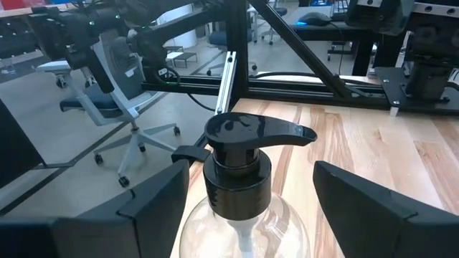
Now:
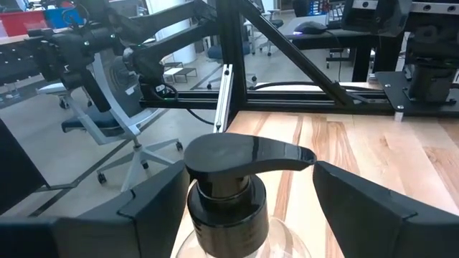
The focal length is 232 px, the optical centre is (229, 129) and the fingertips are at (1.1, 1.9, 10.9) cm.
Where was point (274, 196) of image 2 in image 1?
[273, 175]
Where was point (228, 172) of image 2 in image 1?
[240, 145]
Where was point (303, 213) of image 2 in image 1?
[297, 189]
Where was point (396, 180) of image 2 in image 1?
[386, 171]
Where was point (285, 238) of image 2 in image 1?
[283, 210]
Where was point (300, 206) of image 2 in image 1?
[294, 184]
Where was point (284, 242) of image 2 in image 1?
[281, 213]
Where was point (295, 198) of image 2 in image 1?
[290, 179]
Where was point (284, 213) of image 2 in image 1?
[280, 190]
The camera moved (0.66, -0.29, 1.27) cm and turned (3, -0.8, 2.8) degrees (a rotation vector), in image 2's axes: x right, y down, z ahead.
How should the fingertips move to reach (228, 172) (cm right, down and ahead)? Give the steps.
In image 1: (240, 145)
Lens distortion: small
Corrected for the turn = (240, 145) rotated by (-3, 0.8, -2.8) degrees = (244, 157)
Parallax in x = 244 − 228 = 16 px
Pixels from centre = 244 − 229 = 15 px
Depth = (focal length × move right − pixels from centre × move ahead) ÷ parallax = (232 × 0.66 − 15 × 1.27) ÷ 16 = (153.12 − 19.05) ÷ 16 = 134.07 ÷ 16 = 8.4 cm
Right of the camera = (x − centre x) × depth ÷ focal length = (228 − 229) × 8.4 ÷ 232 = 0.0 cm
Down from the camera = (y − centre y) × depth ÷ focal length = (172 − 129) × 8.4 ÷ 232 = 1.6 cm
Offset = (right, down, depth) − fingertips = (0.0, 1.6, 8.4) − (1.1, 1.9, 10.9) = (-1.1, -0.3, -2.5) cm
Between the fingers? maybe
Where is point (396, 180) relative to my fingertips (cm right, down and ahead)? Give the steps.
In image 1: (386, 171)
Lens distortion: small
Corrected for the turn = (386, 171) rotated by (-3, 0.8, -2.8) degrees = (395, 176)
Parallax in y = 176 − 180 = -4 px, too small to triangulate
Estimated depth ≈ 28.1 cm
Right of the camera ≈ 20.5 cm
Down from the camera ≈ 6.3 cm
Offset = (right, down, depth) − fingertips = (20.5, 6.3, 28.1) − (1.1, 1.9, 10.9) = (19.4, 4.4, 17.2) cm
Between the fingers? no
